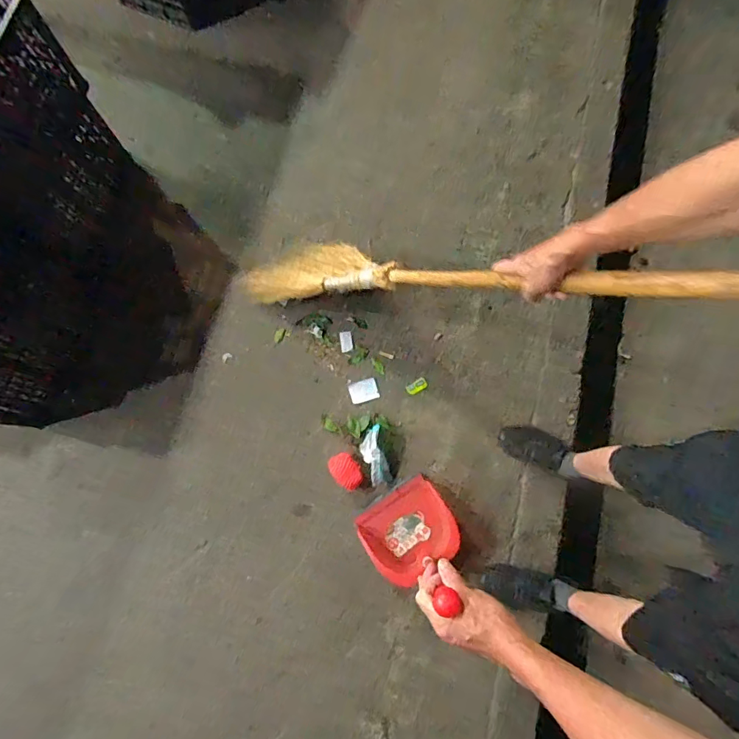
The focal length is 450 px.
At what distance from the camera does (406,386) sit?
1382 millimetres

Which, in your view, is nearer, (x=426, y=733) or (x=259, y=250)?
(x=426, y=733)

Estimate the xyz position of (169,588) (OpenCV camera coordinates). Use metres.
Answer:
(-0.558, 0.610, 1.259)

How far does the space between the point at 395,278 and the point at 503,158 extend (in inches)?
35.17

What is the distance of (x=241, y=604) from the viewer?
126.9cm

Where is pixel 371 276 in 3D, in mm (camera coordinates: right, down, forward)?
(4, -228, 1109)

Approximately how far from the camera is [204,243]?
1.539 meters

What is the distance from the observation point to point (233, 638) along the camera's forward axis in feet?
4.100

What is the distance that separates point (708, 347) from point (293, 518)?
1454 millimetres

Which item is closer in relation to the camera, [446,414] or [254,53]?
[446,414]

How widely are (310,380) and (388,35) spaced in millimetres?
1489

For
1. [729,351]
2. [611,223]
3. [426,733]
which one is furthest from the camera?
[729,351]

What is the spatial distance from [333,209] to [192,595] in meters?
1.274

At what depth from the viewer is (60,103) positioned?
1.282 m

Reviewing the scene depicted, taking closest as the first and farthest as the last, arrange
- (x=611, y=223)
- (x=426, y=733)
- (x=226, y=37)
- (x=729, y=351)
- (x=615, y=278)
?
(x=611, y=223)
(x=615, y=278)
(x=426, y=733)
(x=729, y=351)
(x=226, y=37)

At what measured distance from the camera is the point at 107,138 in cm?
139.9

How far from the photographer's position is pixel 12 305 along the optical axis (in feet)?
4.097

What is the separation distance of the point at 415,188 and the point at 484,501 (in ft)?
3.472

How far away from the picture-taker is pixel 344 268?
4.156ft

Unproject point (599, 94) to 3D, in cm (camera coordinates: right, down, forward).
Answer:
(81.1, -97.0, 159.3)

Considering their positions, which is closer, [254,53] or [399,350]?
[399,350]

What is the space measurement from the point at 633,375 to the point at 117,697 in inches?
72.80

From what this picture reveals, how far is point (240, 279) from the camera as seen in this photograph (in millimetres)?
1445
